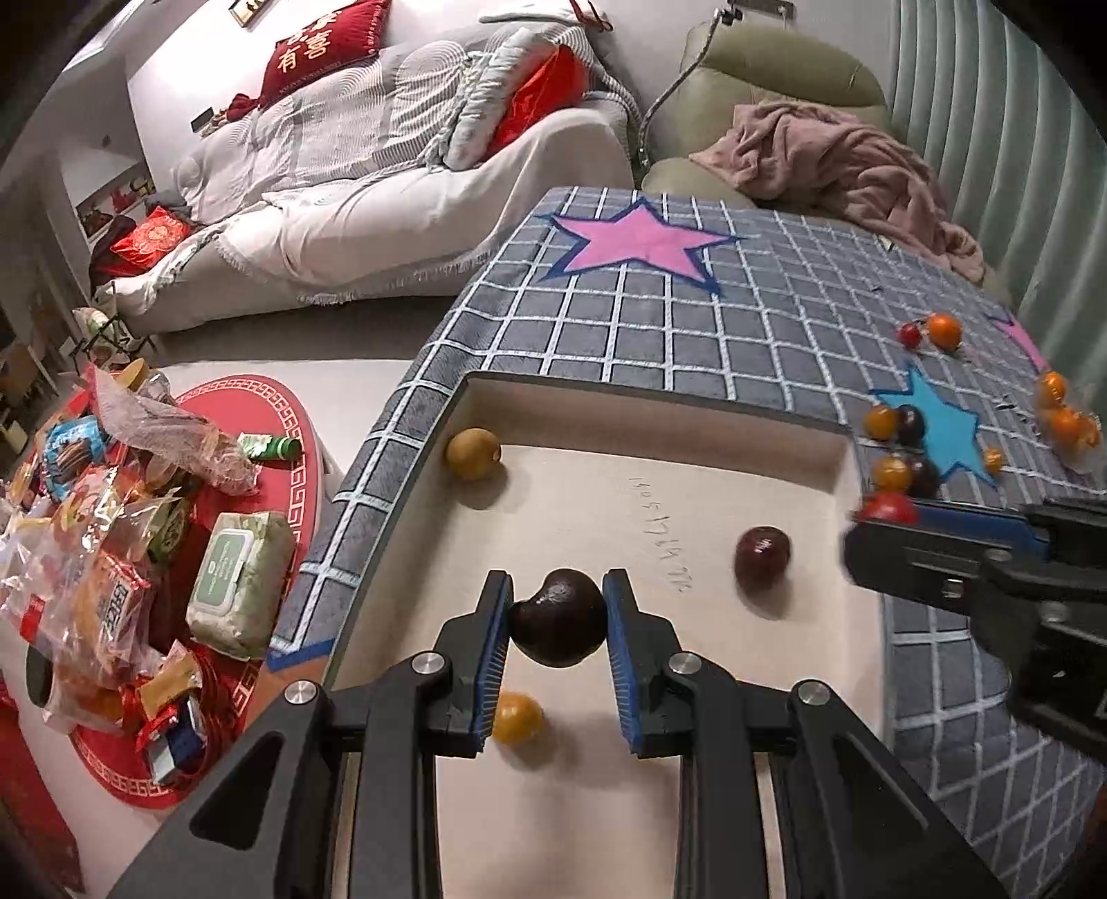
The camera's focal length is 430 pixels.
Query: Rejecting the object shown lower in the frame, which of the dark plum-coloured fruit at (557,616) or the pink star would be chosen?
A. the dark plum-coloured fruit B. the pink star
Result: B.
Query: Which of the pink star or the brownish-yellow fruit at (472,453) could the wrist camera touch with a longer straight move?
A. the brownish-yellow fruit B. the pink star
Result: B.
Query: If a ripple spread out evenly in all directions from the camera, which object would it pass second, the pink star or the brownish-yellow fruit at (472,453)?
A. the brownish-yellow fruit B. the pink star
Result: B.
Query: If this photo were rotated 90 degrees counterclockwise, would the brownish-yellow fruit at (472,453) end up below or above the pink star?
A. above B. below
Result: B.
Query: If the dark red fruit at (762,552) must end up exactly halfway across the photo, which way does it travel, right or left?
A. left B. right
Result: A.
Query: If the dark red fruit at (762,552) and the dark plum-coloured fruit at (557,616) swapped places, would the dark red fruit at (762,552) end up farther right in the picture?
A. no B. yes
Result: A.
